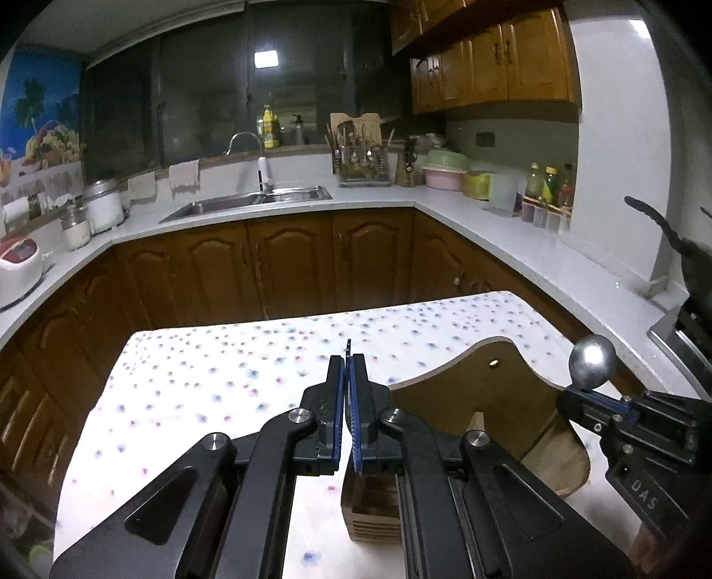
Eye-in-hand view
Prompt: Pixel (319, 126) and pixel (227, 362): which is further from the camera? Answer in JSON.
Response: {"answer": "pixel (319, 126)"}

Prompt: Which is at less depth: pixel (426, 358) or pixel (437, 155)? Answer in JSON.
Response: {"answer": "pixel (426, 358)"}

Prompt: Tell me the distance from the camera to pixel (328, 72). Answer in cm. Answer in JSON.
Response: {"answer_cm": 132.6}

Prompt: please estimate depth for pixel (289, 285)
Answer in cm. Answer in JSON.
Response: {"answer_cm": 119.5}

Prompt: Let me check the distance from pixel (437, 155) to pixel (426, 358). Answer in cm. Answer in JSON.
Response: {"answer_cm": 140.3}

